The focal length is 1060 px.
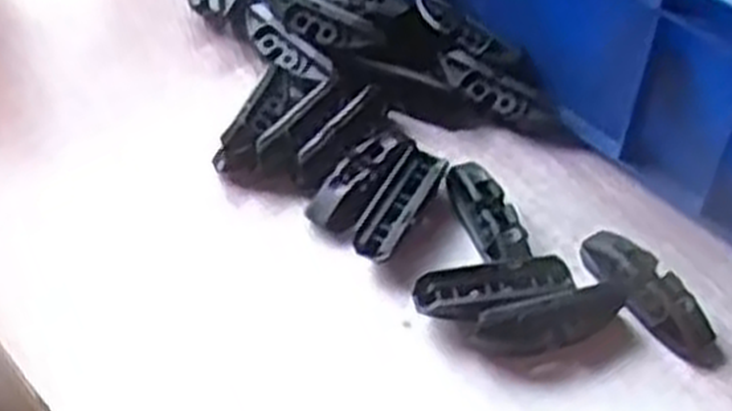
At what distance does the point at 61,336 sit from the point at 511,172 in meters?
0.249

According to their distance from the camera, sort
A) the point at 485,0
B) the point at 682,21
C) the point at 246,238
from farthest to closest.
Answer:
the point at 485,0, the point at 246,238, the point at 682,21

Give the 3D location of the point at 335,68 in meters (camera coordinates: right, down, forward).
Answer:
(-0.016, -0.072, 0.557)

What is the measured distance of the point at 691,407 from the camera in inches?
17.74

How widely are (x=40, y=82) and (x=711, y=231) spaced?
370mm

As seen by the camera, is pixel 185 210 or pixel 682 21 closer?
pixel 682 21

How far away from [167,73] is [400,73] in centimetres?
13.7

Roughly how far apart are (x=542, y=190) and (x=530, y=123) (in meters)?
0.040

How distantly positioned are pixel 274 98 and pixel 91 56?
0.130 m

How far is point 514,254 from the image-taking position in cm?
48.3

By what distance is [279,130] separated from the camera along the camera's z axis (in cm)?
52.3

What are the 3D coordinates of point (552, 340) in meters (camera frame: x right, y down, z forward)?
(0.081, 0.059, 0.459)

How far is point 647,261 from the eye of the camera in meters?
0.479

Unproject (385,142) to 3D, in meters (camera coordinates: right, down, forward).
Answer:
(0.010, -0.031, 0.519)

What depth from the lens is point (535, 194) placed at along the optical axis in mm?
530

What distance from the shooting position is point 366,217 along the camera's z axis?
495 mm

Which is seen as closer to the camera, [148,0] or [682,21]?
[682,21]

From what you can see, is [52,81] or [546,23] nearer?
[546,23]

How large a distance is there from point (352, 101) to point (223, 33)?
0.108 m

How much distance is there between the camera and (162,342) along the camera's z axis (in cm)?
52.4

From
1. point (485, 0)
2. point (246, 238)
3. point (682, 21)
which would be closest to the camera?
point (682, 21)

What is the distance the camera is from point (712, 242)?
51.0cm

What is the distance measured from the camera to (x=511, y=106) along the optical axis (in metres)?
0.552
